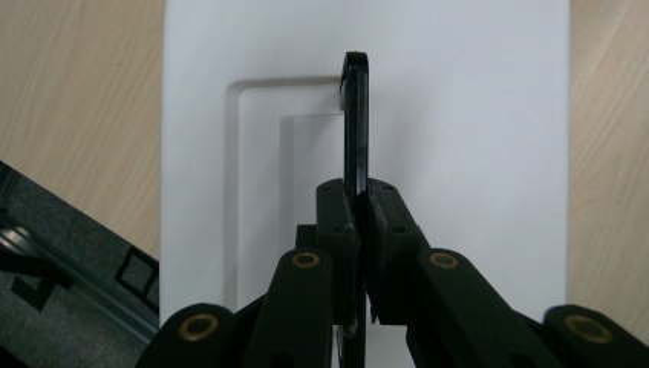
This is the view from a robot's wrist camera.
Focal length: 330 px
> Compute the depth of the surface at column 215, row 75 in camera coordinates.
roughly 14.4 cm
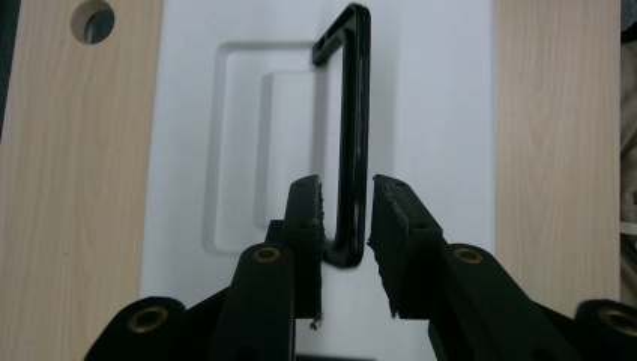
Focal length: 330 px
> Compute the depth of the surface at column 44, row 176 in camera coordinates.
roughly 33.1 cm
